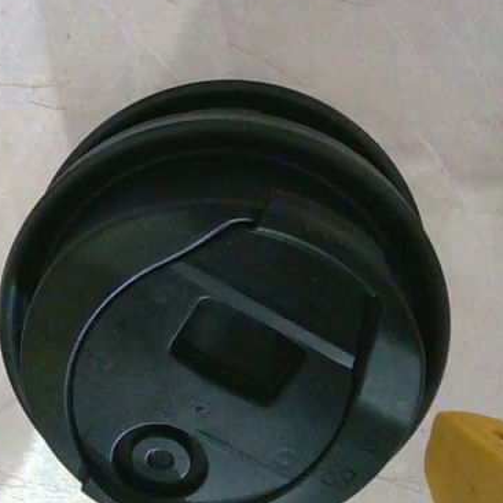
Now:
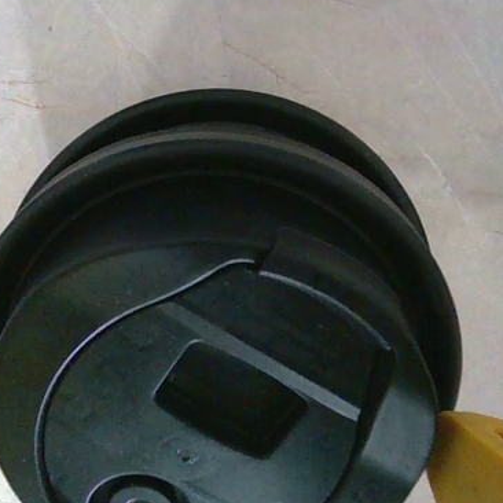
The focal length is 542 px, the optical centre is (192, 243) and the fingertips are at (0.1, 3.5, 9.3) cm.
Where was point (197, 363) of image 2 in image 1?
[207, 318]
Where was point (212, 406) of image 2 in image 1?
[221, 359]
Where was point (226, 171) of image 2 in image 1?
[227, 149]
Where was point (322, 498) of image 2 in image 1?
[324, 442]
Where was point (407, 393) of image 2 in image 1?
[394, 338]
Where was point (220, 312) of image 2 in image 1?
[225, 269]
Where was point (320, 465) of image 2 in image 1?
[321, 411]
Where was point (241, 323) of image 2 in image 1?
[243, 279]
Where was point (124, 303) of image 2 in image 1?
[141, 262]
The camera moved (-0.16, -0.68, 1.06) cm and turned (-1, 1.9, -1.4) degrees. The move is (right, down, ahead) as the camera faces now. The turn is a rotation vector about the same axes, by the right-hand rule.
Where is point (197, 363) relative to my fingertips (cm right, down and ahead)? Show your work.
In image 1: (207, 318)
Lens distortion: small
Corrected for the turn = (207, 318) rotated by (1, -1.9, 1.4) degrees = (187, 308)
Disparity in y = 308 - 363 = -55 px
Pixels from centre = 308 - 243 = 65 px
Depth = (focal length * move down - pixels from centre * move ahead) / disparity = (542 * (-0.68) - 65 * 1.06) / (-55) = (-368.56 - 68.9) / (-55) = -437.46 / (-55) = 8.0 cm
Right of the camera = (x - centre x) * depth / focal length = (197 - 192) * 8.0 / 542 = 0.1 cm
Down from the camera = (y - centre y) * depth / focal length = (363 - 243) * 8.0 / 542 = 1.8 cm
Offset = (right, down, depth) - fingertips = (0.1, 1.8, 8.0) - (0.1, 3.5, 9.3) = (0.0, -1.7, -1.3) cm
Would the fingertips close on that exact spot? no
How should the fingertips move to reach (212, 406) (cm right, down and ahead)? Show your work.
In image 1: (221, 359)
Lens distortion: small
Corrected for the turn = (221, 359) rotated by (1, -1.9, 1.4) degrees = (200, 349)
Disparity in y = 349 - 406 = -57 px
Pixels from centre = 349 - 243 = 106 px
Depth = (focal length * move down - pixels from centre * move ahead) / disparity = (542 * (-0.68) - 106 * 1.06) / (-57) = (-368.56 - 112.36) / (-57) = -480.92 / (-57) = 8.4 cm
Right of the camera = (x - centre x) * depth / focal length = (212 - 192) * 8.4 / 542 = 0.3 cm
Down from the camera = (y - centre y) * depth / focal length = (406 - 243) * 8.4 / 542 = 2.5 cm
Offset = (right, down, depth) - fingertips = (0.3, 2.5, 8.4) - (0.1, 3.5, 9.3) = (0.2, -1.0, -0.9) cm
Would the fingertips close on that exact spot? maybe
